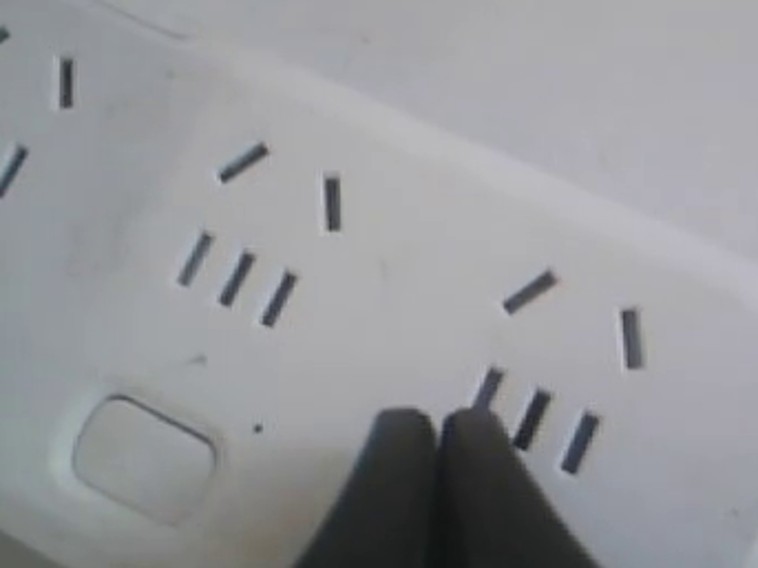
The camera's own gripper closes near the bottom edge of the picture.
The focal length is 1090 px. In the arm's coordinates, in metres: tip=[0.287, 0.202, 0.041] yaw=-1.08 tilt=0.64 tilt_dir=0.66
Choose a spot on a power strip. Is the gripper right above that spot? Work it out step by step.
Power strip: at (107, 272)
Where the gripper would land: (436, 553)
Gap right in the picture ≈ -0.041 m
Gap up in the picture ≈ 0.034 m
Picture right, in the arm's axes = (cos(yaw), sin(yaw)) = (cos(-1.08), sin(-1.08)) = (0.471, -0.882)
Picture up, in the arm's axes = (-sin(yaw), cos(yaw)) = (0.882, 0.471)
Move = gap right × picture right + gap up × picture up = -0.041 × (0.471, -0.882) + 0.034 × (0.882, 0.471) = (0.011, 0.052) m
Goal = tip + move = (0.287, 0.202) + (0.011, 0.052) = (0.298, 0.254) m
Distance to move = √(0.011² + 0.052²) = 0.053 m
Lined up (within 0.02 m)? 0.053 ≥ 0.02, so no
